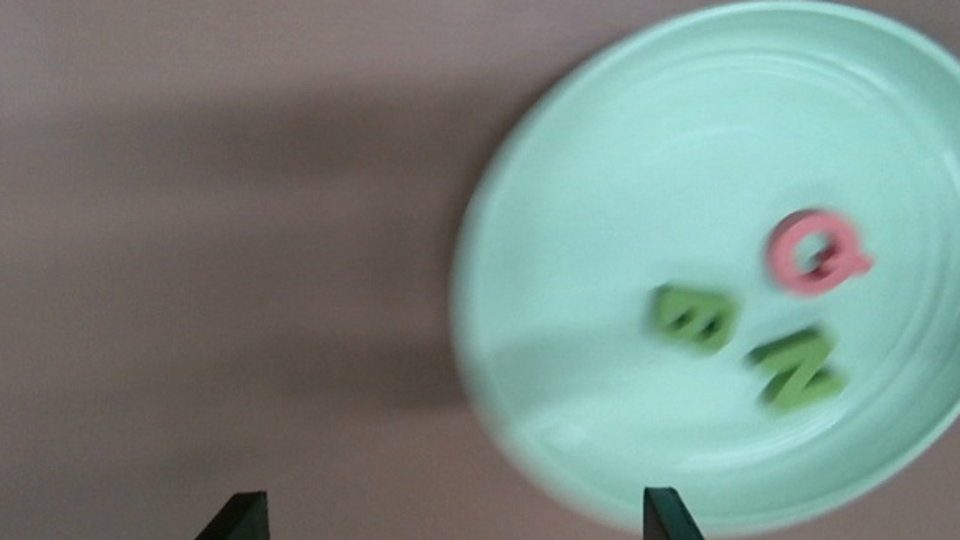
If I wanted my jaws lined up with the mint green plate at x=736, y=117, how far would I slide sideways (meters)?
Right by 0.094 metres.
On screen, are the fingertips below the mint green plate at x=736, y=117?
Yes.
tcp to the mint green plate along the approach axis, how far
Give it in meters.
0.066 metres.
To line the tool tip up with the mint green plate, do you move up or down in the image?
Up.
